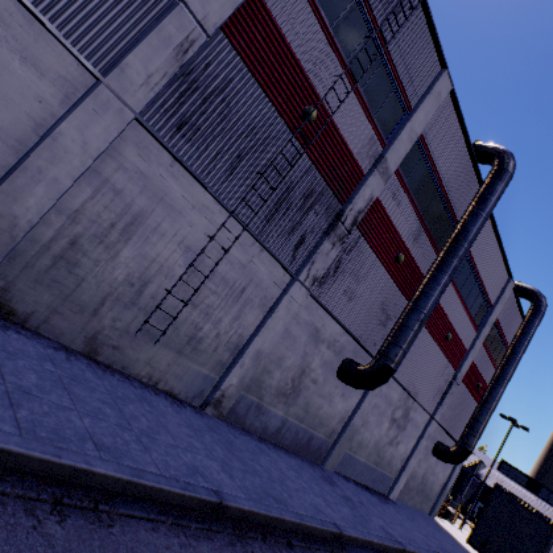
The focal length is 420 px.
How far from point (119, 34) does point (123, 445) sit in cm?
782

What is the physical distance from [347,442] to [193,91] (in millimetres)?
15963

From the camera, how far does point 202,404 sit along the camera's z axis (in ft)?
43.6

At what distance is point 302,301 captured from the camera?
1439cm

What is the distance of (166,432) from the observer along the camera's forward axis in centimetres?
933

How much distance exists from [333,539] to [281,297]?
6.52 m

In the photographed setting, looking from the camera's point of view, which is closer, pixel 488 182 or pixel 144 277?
pixel 144 277

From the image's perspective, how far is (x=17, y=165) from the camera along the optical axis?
8.03 metres

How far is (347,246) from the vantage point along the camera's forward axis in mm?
15271

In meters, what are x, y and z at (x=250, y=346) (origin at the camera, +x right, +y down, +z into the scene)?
(-0.79, 2.12, 13.51)

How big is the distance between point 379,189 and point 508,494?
48.6ft

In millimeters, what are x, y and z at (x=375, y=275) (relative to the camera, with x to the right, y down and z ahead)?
(4034, -112, 16966)

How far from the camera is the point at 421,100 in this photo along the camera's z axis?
15.0 meters

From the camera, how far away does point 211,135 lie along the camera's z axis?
10.4 m

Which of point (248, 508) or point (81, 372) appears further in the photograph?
point (81, 372)

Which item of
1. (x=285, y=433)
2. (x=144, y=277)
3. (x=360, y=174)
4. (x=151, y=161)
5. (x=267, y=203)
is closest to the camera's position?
(x=151, y=161)

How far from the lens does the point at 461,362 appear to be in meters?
25.5

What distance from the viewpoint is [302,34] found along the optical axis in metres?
11.1

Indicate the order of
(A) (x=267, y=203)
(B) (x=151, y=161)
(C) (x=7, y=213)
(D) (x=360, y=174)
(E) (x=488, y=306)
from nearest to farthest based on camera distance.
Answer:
(C) (x=7, y=213) → (B) (x=151, y=161) → (A) (x=267, y=203) → (D) (x=360, y=174) → (E) (x=488, y=306)

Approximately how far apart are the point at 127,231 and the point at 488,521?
1952 cm

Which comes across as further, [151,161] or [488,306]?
[488,306]

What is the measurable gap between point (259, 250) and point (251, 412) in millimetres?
5823

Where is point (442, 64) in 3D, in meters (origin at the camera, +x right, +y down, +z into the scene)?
(6.35, -8.10, 15.10)
